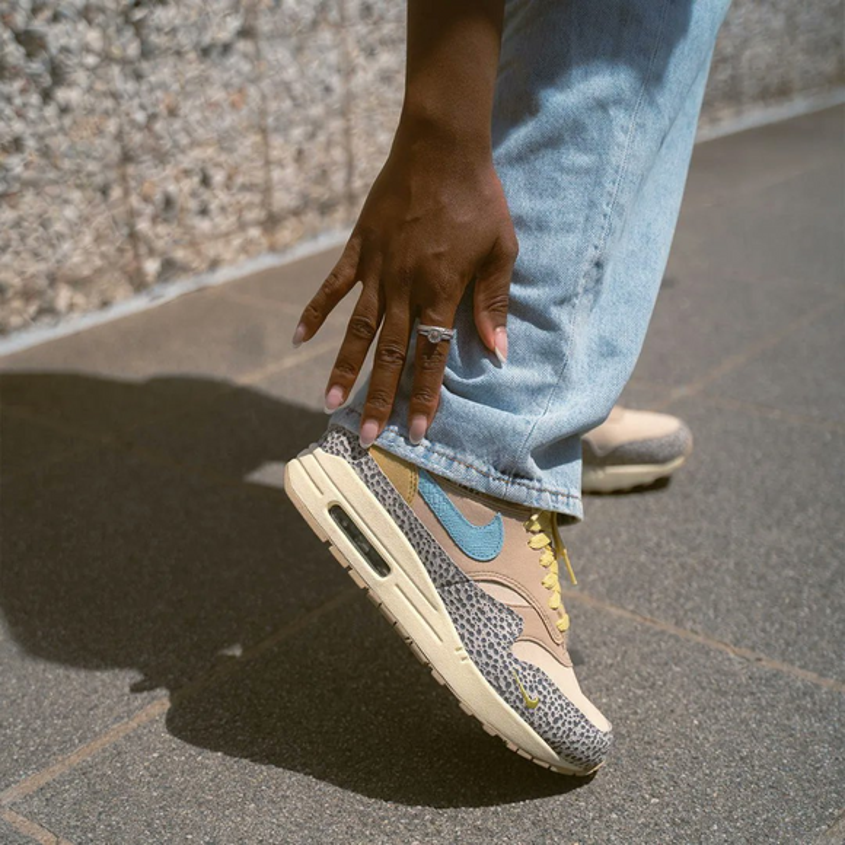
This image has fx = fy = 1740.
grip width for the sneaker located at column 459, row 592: 11.7 cm.
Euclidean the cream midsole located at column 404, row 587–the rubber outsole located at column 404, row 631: 2.7 cm.
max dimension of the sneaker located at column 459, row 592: 26.3 cm.
